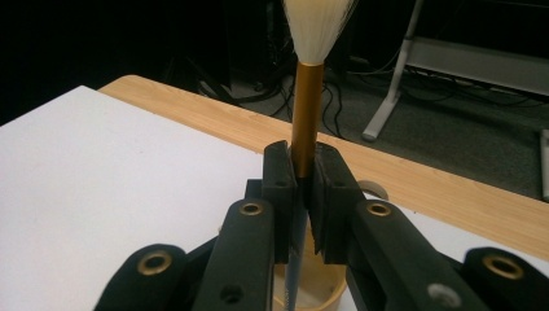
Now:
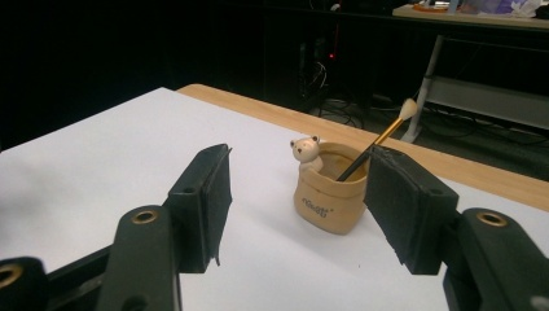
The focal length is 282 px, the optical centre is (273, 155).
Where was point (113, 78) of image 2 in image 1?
[39, 60]
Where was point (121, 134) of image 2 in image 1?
[11, 168]
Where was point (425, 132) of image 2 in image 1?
[404, 97]
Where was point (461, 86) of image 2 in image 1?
[443, 47]
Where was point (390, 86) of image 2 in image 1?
[367, 47]
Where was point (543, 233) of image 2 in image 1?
out of view
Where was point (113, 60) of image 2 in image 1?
[34, 37]
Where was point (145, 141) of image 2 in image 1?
[45, 180]
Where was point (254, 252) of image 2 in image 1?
out of view
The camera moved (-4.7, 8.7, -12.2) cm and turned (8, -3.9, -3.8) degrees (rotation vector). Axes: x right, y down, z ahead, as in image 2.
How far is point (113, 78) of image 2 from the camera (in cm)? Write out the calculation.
Same point in image 1: (39, 60)
Lens distortion: small
Corrected for the turn = (39, 60) rotated by (-8, 3.9, 3.8) degrees = (82, 92)
Parallax in x = 82 − 113 = -31 px
Pixels from centre = 82 − 273 = -191 px
Depth = (focal length × move right − pixels from centre × move ahead) ÷ parallax = (282 × (-4.7) − (-191) × (-12.2)) ÷ (-31) = (-1325.4 − 2330.2) ÷ (-31) = -3655.6 ÷ (-31) = 117.9 cm
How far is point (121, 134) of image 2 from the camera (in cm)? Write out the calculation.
Same point in image 1: (11, 168)
Lens distortion: small
Corrected for the turn = (11, 168) rotated by (-8, 3.9, 3.8) degrees = (40, 190)
Parallax in x = 40 − 121 = -81 px
Pixels from centre = 40 − 273 = -233 px
Depth = (focal length × move right − pixels from centre × move ahead) ÷ parallax = (282 × (-4.7) − (-233) × (-12.2)) ÷ (-81) = (-1325.4 − 2842.6) ÷ (-81) = -4168 ÷ (-81) = 51.5 cm
